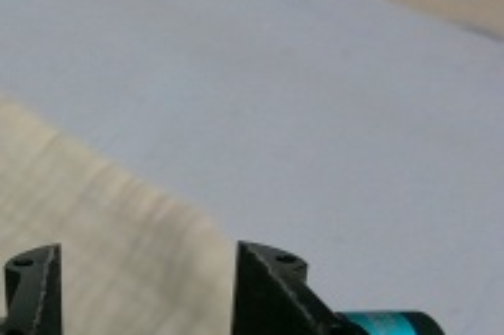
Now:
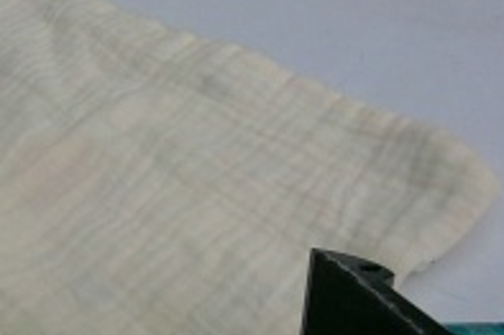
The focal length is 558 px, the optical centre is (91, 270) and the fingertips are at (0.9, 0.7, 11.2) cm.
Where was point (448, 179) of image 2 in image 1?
[196, 297]
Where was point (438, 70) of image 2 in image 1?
[212, 130]
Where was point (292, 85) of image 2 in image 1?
[53, 149]
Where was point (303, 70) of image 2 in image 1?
[67, 125]
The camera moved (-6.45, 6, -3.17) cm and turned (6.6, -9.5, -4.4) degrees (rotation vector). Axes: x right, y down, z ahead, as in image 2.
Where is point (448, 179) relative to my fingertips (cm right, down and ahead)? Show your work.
Match in image 1: (196, 297)
Lens distortion: small
With the camera's turn undone = (196, 297) rotated by (-6.6, 9.5, 4.4) degrees = (293, 377)
Disparity in y = 377 - 179 = 198 px
Pixels from centre = 377 - 270 = 107 px
Depth = (focal length * move down - pixels from centre * move ahead) / disparity = (558 * 6 - 107 * (-3.17)) / 198 = (3348 - (-339.19)) / 198 = 3687.19 / 198 = 18.6 cm
Right of the camera = (x - centre x) * depth / focal length = (448 - 91) * 18.6 / 558 = 11.9 cm
Down from the camera = (y - centre y) * depth / focal length = (179 - 270) * 18.6 / 558 = -3.0 cm
From the fingertips = (right, down, depth) - fingertips = (11.9, -3.0, 18.6) - (0.9, 0.7, 11.2) = (11.0, -3.7, 7.4) cm
Between the fingers? no
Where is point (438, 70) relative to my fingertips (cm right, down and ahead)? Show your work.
Match in image 1: (212, 130)
Lens distortion: small
With the camera's turn undone = (212, 130) rotated by (-6.6, 9.5, 4.4) degrees = (318, 205)
Disparity in y = 205 - 70 = 135 px
Pixels from centre = 205 - 270 = -65 px
Depth = (focal length * move down - pixels from centre * move ahead) / disparity = (558 * 6 - (-65) * (-3.17)) / 135 = (3348 - 206.05) / 135 = 3141.95 / 135 = 23.3 cm
Right of the camera: about 14.7 cm
Down from the camera: about -8.4 cm
From the fingertips = (right, down, depth) - fingertips = (14.7, -8.4, 23.3) - (0.9, 0.7, 11.2) = (13.8, -9.1, 12.1) cm
Between the fingers? no
